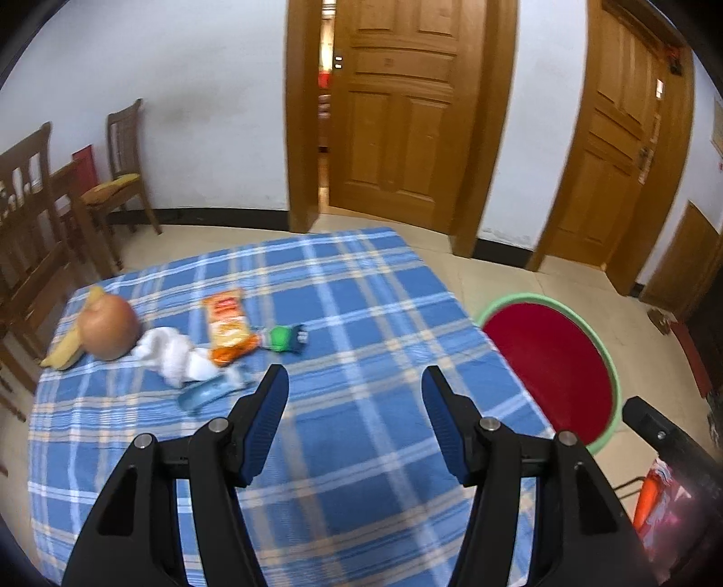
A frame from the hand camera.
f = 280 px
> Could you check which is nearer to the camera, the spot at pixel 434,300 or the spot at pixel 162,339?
the spot at pixel 162,339
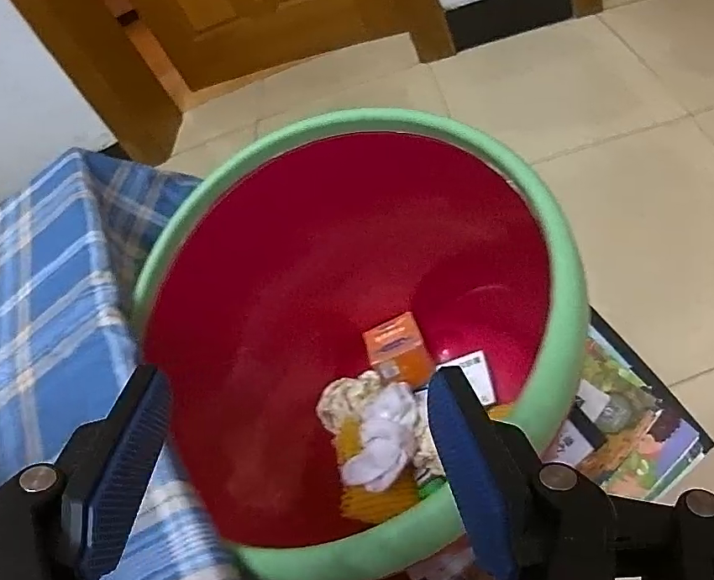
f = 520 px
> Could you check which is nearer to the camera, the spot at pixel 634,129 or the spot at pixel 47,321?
the spot at pixel 47,321
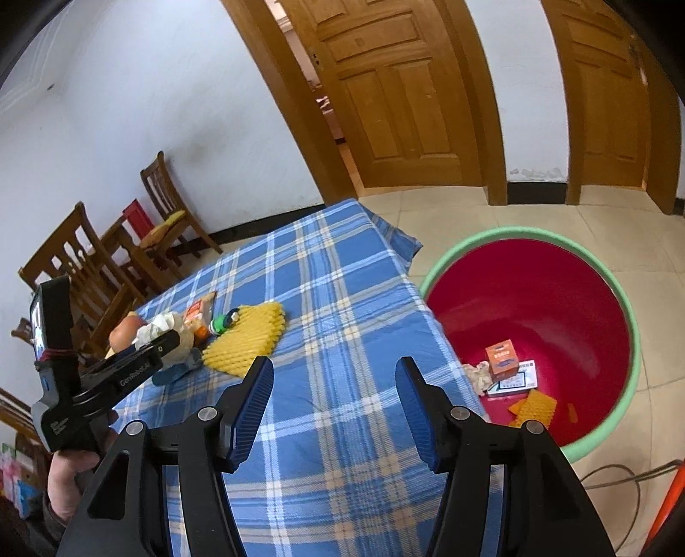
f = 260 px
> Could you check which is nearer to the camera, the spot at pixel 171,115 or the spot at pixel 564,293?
the spot at pixel 564,293
